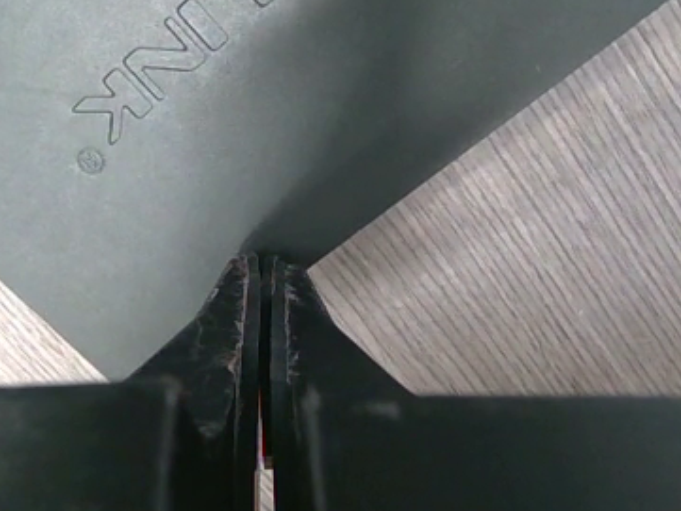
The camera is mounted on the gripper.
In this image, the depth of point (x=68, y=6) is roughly 134 millimeters.
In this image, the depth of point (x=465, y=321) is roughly 187 millimeters.
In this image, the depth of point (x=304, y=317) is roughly 110 millimeters.
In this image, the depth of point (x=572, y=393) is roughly 196 millimeters.
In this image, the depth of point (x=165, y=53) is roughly 139 millimeters.
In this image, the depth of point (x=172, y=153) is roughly 148 millimeters.
